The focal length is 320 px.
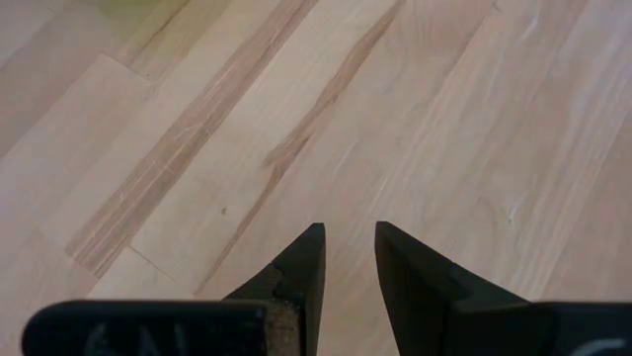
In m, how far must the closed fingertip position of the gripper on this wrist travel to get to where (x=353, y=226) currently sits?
0.054

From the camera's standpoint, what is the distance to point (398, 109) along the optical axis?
179mm

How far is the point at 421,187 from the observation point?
0.547 ft

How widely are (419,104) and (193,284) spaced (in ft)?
0.501

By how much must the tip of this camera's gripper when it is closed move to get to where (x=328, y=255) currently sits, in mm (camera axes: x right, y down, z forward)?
(-5, 19, 50)

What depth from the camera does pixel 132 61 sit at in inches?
7.54

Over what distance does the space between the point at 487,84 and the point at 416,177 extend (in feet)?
0.232

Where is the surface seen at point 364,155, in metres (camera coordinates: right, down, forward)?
(0.026, -0.013, 0.172)

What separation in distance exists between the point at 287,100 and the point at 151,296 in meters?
0.124

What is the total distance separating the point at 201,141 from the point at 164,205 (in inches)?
1.54

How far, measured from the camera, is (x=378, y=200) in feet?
0.543

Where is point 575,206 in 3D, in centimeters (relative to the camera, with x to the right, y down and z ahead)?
(13.2, 1.3, 16.2)

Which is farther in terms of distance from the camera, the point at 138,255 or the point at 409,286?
the point at 138,255

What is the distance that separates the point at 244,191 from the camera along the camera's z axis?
169mm

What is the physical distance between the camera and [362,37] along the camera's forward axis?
192 mm

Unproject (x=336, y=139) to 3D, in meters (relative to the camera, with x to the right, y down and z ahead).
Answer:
(0.011, -0.022, 0.175)

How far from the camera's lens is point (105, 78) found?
0.189 metres

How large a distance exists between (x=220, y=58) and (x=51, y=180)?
11.5cm

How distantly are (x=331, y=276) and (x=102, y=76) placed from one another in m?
0.177

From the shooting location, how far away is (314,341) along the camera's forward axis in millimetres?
79

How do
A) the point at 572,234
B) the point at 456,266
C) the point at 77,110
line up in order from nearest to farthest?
the point at 456,266 → the point at 572,234 → the point at 77,110

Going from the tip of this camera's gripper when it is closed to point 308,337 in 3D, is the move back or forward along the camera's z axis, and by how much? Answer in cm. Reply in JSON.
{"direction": "back", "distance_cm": 4.2}

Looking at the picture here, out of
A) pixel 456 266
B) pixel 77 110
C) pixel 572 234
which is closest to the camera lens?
pixel 456 266

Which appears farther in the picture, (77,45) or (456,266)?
(77,45)

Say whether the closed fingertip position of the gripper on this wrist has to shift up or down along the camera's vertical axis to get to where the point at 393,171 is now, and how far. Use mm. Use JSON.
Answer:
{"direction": "up", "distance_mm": 23}

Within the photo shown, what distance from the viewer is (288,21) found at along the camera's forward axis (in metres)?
0.196
